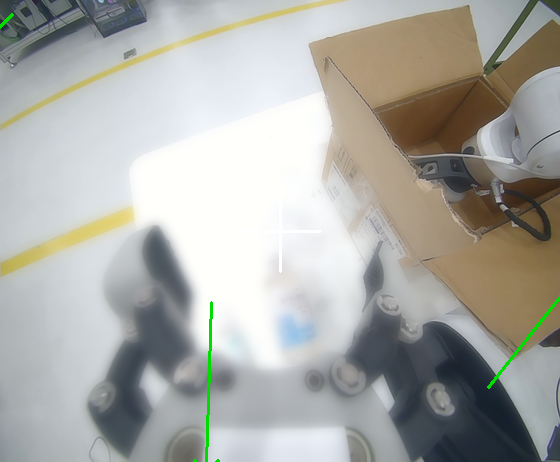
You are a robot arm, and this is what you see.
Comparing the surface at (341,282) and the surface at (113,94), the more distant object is the surface at (113,94).
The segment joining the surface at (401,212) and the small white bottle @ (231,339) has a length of 32 cm.
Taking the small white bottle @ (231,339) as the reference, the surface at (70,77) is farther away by 147 cm.
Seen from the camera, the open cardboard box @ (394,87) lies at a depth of 32 cm.
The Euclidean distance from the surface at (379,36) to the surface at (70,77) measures 288 cm.
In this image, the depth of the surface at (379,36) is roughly 30 cm.
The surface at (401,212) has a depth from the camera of 24 cm.
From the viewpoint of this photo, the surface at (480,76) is 33 cm away.
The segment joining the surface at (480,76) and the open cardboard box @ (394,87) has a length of 19 cm.
